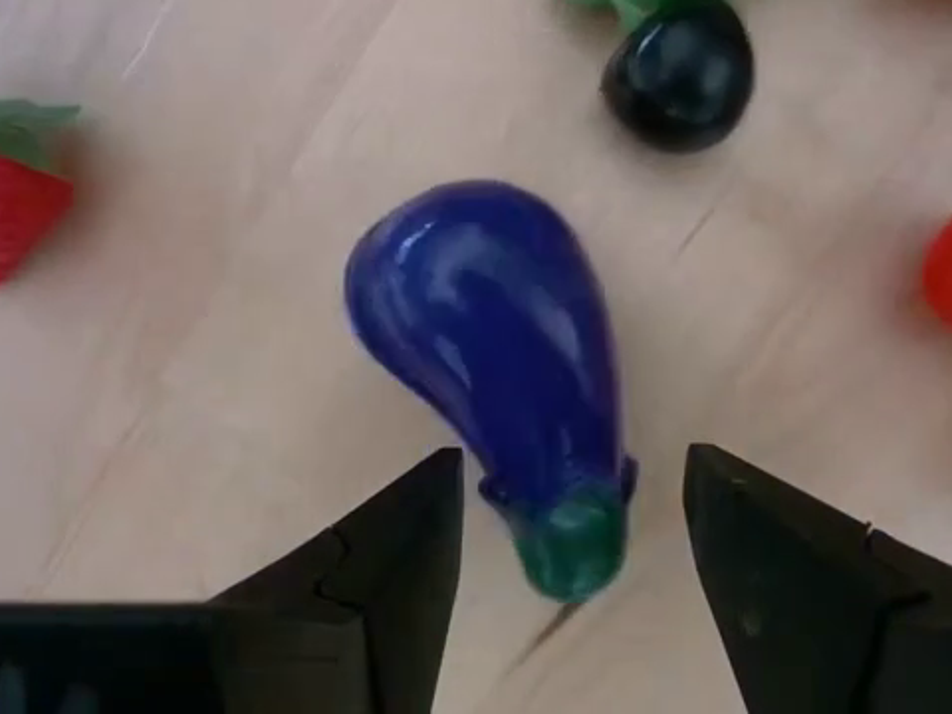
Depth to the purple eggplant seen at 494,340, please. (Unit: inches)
Roughly 3.7 in from the viewpoint.
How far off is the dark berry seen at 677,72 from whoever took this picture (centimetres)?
Roughly 10.4 cm.
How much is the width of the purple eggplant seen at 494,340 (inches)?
Just about 1.2 in.
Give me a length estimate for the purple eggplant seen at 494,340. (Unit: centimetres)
It's 5.8 cm long.
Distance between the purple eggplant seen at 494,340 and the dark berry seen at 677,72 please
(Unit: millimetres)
Around 54 mm.
